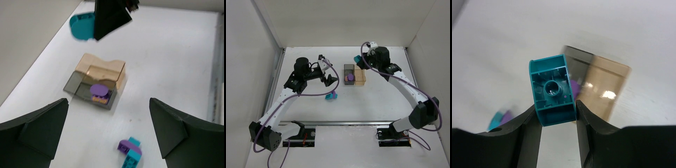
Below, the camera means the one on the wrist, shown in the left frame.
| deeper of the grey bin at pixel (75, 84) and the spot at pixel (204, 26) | The spot at pixel (204, 26) |
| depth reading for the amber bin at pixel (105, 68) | 0.531 m |
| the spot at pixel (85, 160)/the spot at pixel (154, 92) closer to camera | The spot at pixel (85, 160) |
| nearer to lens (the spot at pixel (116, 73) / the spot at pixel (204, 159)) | The spot at pixel (204, 159) |
